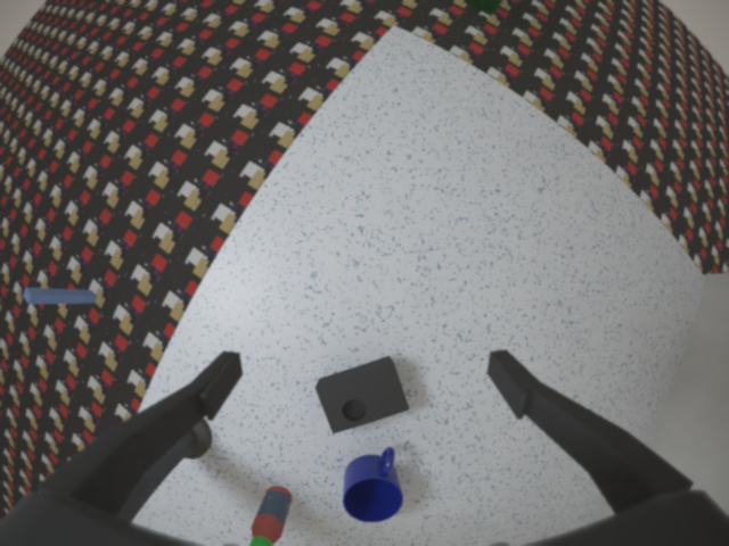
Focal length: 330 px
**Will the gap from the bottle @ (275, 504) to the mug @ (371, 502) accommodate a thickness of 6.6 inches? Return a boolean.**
False

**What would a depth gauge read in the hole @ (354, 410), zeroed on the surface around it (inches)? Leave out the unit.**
0.6

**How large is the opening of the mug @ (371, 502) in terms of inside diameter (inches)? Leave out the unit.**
3.2

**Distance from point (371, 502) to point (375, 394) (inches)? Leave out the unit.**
8.0

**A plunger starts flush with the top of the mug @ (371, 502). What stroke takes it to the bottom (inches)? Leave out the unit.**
2.7

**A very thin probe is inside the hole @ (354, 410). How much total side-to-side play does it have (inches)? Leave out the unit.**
1.3

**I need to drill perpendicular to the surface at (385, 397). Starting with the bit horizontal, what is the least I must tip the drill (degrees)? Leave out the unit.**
90

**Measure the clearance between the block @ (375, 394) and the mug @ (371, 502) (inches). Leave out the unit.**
2.1

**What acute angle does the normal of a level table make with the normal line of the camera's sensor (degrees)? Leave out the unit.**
4

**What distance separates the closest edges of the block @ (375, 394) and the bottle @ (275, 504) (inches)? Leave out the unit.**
6.1

